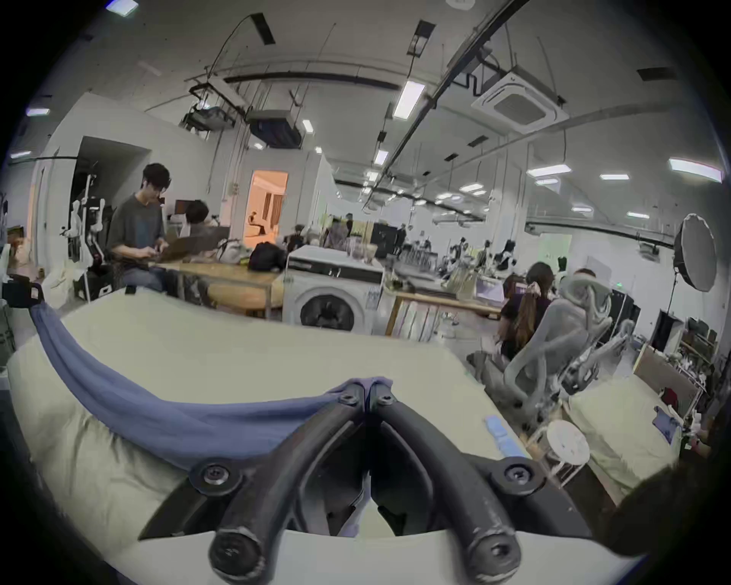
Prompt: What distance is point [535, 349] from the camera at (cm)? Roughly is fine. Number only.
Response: 83

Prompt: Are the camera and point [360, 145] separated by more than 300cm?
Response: yes

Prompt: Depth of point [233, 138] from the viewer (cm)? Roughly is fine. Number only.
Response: 413

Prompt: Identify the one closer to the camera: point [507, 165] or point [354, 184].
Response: point [507, 165]

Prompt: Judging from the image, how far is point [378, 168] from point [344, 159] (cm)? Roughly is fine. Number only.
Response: 133

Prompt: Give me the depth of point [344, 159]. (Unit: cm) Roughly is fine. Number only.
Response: 709

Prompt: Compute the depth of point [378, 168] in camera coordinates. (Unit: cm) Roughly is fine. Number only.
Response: 740

